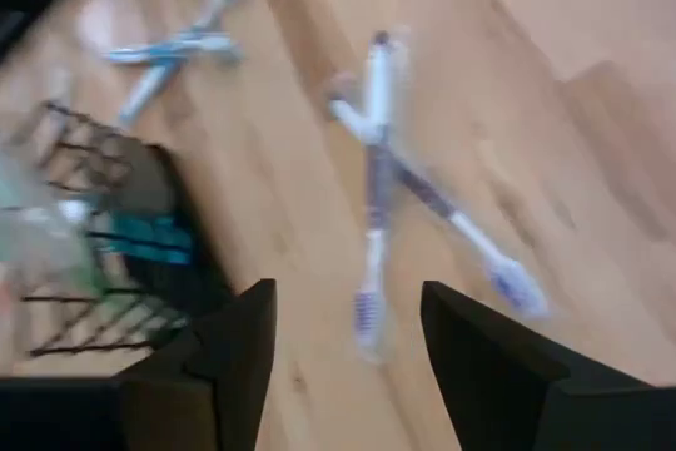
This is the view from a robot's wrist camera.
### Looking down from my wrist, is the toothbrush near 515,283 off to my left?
Nope

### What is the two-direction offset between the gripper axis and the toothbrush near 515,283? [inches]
right: 3.4 / down: 1.5

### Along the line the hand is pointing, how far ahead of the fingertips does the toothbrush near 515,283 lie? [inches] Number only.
3.0

